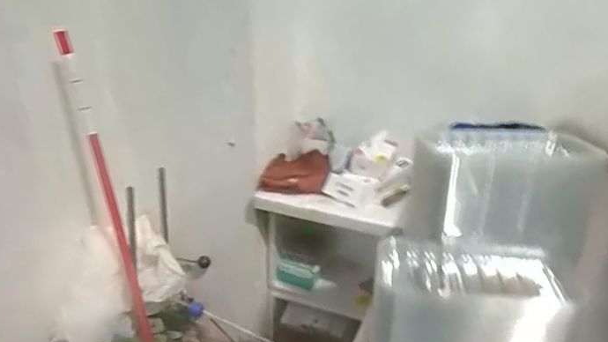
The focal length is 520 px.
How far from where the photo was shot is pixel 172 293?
1.349 m

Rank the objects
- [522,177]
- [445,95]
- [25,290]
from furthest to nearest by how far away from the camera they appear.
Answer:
[445,95], [25,290], [522,177]

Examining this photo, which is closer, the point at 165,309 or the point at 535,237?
the point at 535,237

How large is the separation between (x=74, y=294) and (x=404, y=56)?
1.168m

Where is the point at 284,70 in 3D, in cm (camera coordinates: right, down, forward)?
(-5.8, -28.4, 153.6)

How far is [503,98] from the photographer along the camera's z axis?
1779 millimetres

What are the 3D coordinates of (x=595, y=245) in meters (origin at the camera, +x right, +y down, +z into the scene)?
(0.556, 0.144, 0.971)

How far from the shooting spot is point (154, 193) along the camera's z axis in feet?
4.504

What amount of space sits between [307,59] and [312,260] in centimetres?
57.7

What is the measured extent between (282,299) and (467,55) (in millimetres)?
951

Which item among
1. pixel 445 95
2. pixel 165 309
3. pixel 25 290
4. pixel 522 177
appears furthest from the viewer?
pixel 445 95

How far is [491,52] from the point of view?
1.657m

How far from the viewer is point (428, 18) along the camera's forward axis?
1.539 metres

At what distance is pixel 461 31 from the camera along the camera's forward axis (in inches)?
62.83

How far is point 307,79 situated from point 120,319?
865 millimetres

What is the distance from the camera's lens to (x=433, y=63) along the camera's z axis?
66.16 inches

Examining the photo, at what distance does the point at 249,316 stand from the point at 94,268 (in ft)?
1.497

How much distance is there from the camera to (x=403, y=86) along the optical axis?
5.676 ft

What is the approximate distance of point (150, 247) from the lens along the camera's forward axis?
1301mm

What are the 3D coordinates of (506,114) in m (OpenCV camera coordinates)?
(0.700, -0.190, 1.810)

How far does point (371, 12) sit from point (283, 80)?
1.035ft

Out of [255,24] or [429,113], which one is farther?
[429,113]
